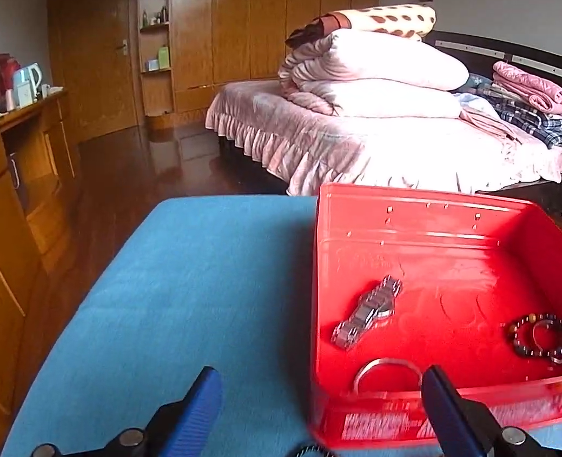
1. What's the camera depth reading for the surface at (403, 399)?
About 0.13 metres
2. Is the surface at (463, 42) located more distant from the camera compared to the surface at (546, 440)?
Yep
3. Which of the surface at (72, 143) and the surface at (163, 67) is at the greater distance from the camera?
The surface at (163, 67)
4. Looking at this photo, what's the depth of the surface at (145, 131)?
About 3.26 metres
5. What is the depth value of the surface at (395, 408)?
About 0.13 metres
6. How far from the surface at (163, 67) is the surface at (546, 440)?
About 3.50 metres
